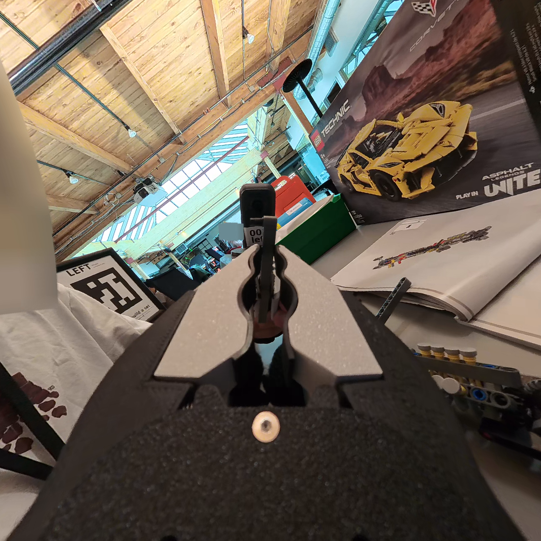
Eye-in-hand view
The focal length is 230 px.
(1) Q: distance between pixel (195, 275) and pixel (161, 178) in feet?
Solution: 7.7 feet
(2) Quick one: depth of pixel (146, 123) in feet?
Solution: 13.1 feet
(3) Pick the nearer of pixel (161, 178) and pixel (249, 50).
Solution: Pixel (249, 50)
(4) How much is the distance from pixel (249, 50) to pixel (217, 82) in feet?
Solution: 2.5 feet
(5) the depth at pixel (85, 157) in feet?
Solution: 12.3 feet
(6) At what distance from the camera does pixel (195, 275) appear in feet?
Solution: 14.8 feet
(7) How far is pixel (146, 123) from pixel (85, 157) in feet?
Solution: 3.8 feet
